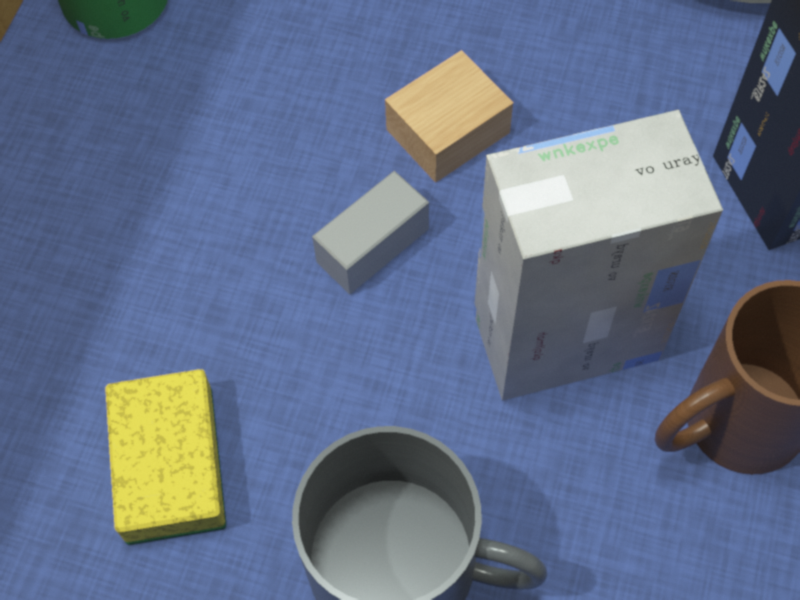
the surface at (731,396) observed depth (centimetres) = 63.4
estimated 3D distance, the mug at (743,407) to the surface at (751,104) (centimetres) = 18.9
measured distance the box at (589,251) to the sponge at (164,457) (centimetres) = 26.1
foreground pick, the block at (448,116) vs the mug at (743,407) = mug
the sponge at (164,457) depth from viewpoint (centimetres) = 67.8
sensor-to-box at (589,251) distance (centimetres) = 57.6
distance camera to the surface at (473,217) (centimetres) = 77.5
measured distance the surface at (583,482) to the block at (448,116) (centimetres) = 23.7
